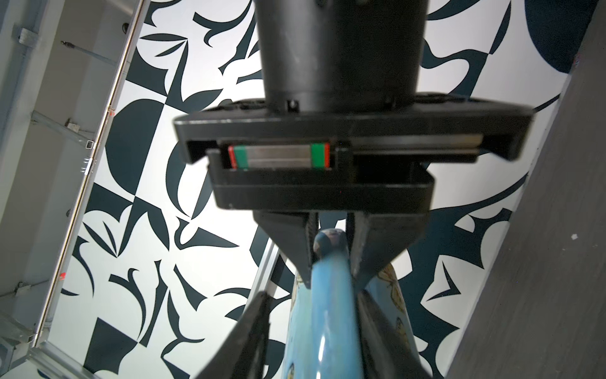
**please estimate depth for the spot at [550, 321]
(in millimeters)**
Close to 263 mm.

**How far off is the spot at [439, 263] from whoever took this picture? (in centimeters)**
Estimated at 44.2 cm.

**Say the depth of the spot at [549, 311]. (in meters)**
I'd say 0.268 m.

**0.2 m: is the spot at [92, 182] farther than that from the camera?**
yep

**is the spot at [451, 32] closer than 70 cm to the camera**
yep

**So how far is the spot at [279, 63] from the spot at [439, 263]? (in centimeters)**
Approximately 50.8 cm.

